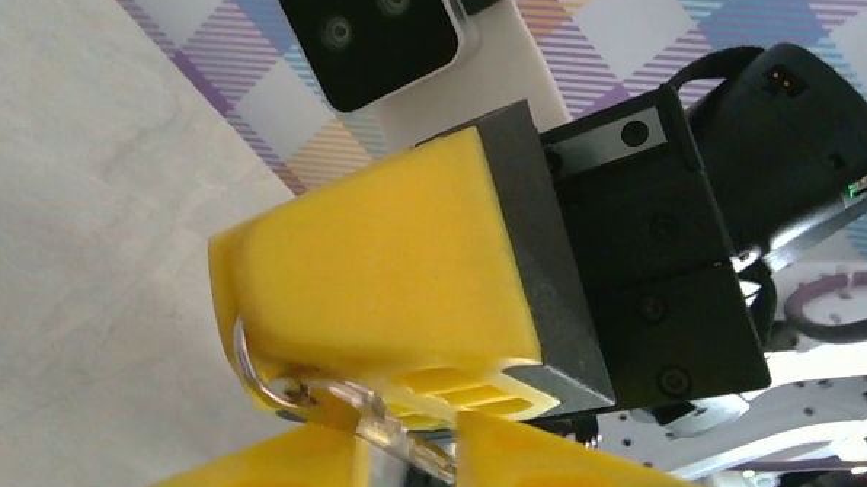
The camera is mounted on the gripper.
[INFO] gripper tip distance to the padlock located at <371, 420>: 15 millimeters.
